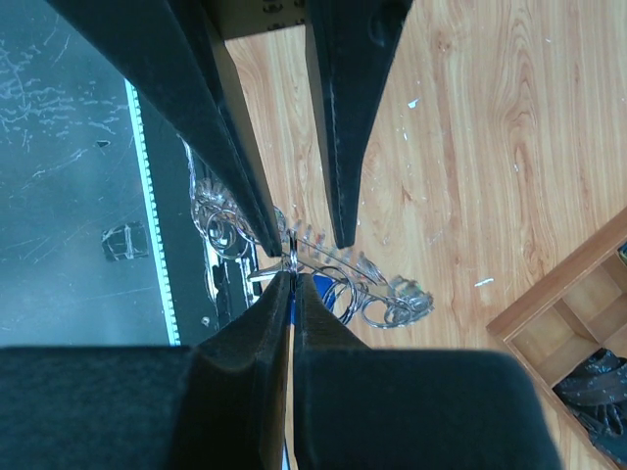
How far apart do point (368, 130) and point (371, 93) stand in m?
0.011

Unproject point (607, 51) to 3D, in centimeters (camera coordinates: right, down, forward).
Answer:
(38.3, -23.4, 48.7)

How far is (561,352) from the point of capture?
50.0cm

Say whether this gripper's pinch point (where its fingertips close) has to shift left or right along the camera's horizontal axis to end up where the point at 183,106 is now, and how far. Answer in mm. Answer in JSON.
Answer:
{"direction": "left", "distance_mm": 23}

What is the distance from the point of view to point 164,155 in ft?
1.584

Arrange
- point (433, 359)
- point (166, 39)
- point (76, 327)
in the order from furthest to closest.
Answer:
point (76, 327) → point (166, 39) → point (433, 359)

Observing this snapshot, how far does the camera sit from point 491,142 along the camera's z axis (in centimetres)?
49.3

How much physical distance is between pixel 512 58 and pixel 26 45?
0.612 m

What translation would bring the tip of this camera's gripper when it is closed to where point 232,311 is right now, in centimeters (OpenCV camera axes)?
(-9.6, 8.5, 35.3)

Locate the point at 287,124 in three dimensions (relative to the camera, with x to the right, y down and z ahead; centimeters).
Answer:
(-2.9, -13.7, 48.6)

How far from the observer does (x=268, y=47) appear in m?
0.477

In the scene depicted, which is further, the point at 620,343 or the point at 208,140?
the point at 620,343

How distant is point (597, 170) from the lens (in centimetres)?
49.9

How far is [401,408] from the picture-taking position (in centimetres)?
3.0

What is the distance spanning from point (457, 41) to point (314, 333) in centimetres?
51.1

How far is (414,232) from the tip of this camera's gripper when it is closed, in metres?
0.380

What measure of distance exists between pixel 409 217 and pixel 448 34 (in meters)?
0.238

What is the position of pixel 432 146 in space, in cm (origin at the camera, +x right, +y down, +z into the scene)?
(15.8, -11.2, 49.2)

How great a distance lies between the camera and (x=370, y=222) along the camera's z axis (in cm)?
49.8

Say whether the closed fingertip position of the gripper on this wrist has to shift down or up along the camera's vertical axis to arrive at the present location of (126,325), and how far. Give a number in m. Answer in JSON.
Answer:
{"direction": "down", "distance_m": 0.103}

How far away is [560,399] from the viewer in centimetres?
47.5

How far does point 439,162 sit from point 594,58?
24.0cm

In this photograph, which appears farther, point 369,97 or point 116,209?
point 116,209

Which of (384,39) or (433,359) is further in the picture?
(384,39)

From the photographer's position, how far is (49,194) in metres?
0.484

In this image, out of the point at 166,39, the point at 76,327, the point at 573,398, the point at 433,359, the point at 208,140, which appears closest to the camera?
the point at 433,359

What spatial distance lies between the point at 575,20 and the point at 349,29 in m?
0.570
